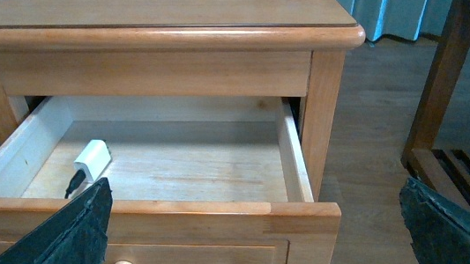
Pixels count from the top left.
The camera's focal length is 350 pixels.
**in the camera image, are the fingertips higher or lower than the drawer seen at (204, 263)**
higher

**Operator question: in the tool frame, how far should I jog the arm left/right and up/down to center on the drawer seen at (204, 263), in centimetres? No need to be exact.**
left by 2 centimetres, down by 20 centimetres

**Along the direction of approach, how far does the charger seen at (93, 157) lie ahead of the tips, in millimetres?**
278 millimetres

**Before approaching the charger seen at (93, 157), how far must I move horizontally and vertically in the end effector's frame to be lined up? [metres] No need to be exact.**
left by 0.17 metres, down by 0.21 metres

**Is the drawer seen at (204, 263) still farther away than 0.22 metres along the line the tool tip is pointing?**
no

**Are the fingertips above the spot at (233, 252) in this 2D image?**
yes

